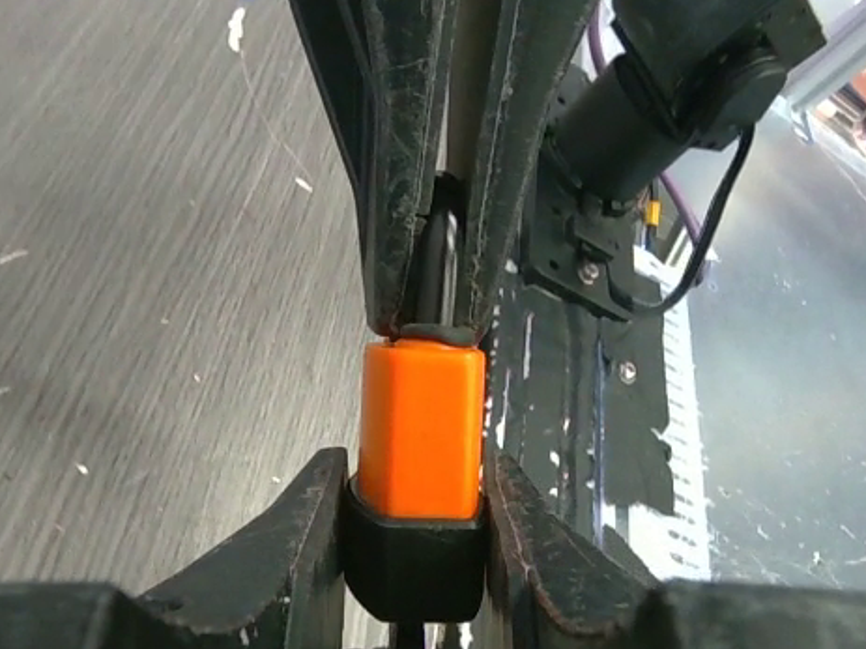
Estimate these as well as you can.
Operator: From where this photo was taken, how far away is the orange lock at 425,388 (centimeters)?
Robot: 10.8 centimeters.
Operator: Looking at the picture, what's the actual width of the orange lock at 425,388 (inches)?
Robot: 0.7 inches.
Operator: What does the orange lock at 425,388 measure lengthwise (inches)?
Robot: 1.0 inches.
